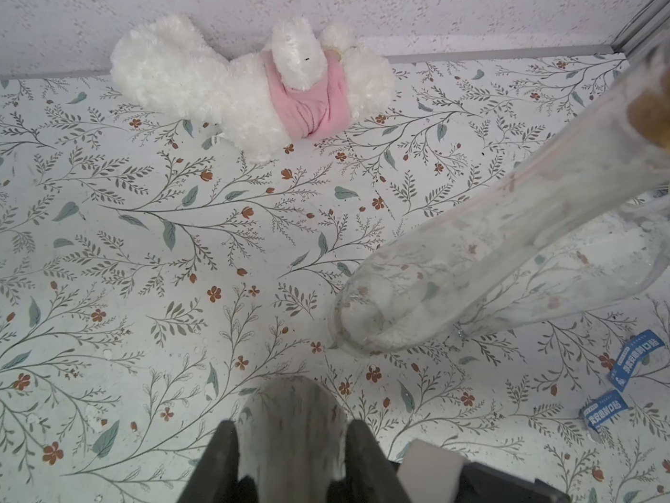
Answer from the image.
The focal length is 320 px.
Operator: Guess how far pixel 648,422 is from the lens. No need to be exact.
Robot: 15 inches
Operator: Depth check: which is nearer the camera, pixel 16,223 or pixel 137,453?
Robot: Pixel 137,453
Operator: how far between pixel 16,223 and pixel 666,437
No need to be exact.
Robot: 30 inches
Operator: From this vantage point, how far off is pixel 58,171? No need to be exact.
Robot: 14 inches
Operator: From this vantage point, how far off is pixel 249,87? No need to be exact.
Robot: 13 inches
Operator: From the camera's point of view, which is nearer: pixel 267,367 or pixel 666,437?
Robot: Pixel 267,367
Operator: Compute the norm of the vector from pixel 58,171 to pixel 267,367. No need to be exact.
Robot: 13 inches
